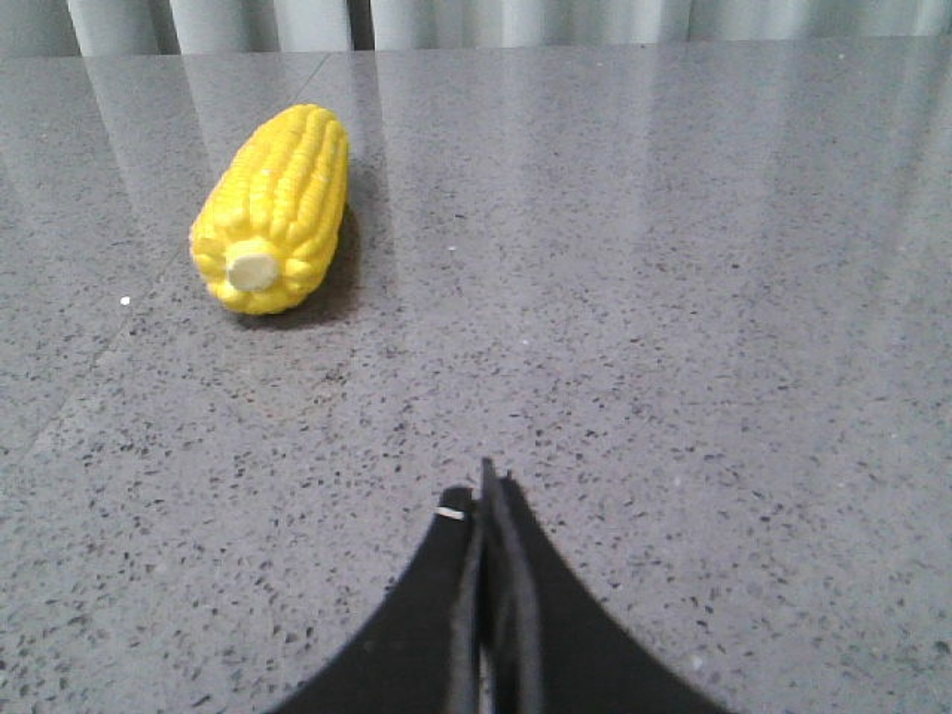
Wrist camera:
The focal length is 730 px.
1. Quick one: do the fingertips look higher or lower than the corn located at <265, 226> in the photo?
The fingertips are lower in the photo.
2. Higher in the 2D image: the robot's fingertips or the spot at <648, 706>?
The robot's fingertips are higher in the 2D image.
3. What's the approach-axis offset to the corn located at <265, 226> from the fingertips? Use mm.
About 146 mm, forward only.
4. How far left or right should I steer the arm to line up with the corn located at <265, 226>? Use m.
Approximately 0.07 m left.
